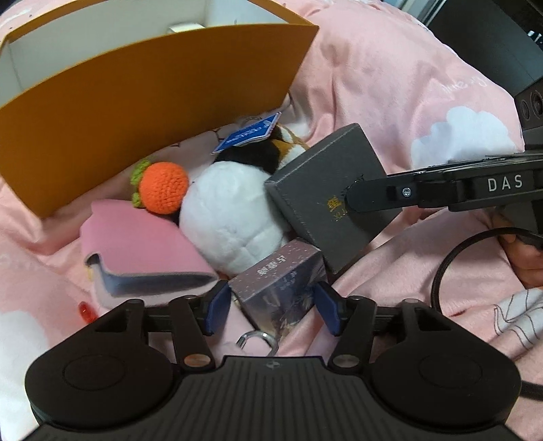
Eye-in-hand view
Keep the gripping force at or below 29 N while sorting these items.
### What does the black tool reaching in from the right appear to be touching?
A dark grey box

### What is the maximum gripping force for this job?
29 N

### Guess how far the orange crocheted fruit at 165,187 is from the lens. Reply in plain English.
Around 17.1 centimeters.

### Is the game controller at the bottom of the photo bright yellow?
No, the game controller is black.

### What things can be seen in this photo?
Open box, plush toy, crocheted fruit, pink item, grey box, textured grey item with a ring, game controller, patterned fabric

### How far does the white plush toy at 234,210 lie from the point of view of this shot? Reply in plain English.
Around 15.8 centimeters.

